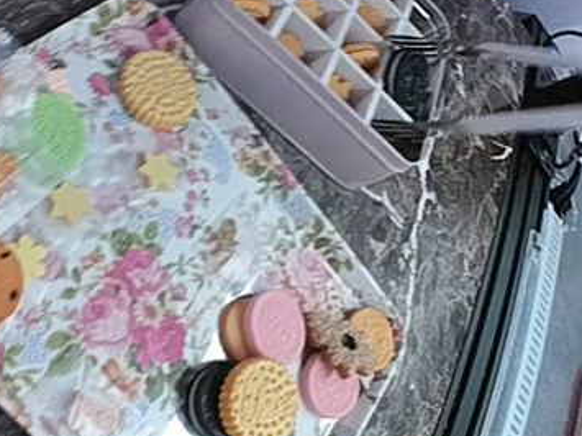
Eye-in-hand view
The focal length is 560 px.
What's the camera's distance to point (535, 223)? Approximately 23.1 inches.
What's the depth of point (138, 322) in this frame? Approximately 10.8 inches.
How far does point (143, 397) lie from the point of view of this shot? Roughly 10.5 inches.
